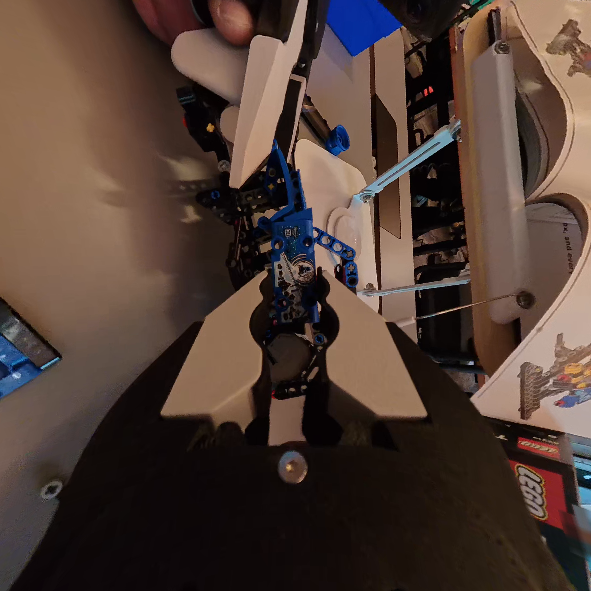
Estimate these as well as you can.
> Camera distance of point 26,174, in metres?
It's roughly 0.127 metres from the lens.
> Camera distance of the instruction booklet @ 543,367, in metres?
It's roughly 0.151 metres from the lens.
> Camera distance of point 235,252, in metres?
It's roughly 0.144 metres from the lens.
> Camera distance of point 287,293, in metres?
It's roughly 0.138 metres from the lens.
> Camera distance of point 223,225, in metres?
It's roughly 0.207 metres from the lens.
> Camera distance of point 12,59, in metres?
It's roughly 0.126 metres from the lens.
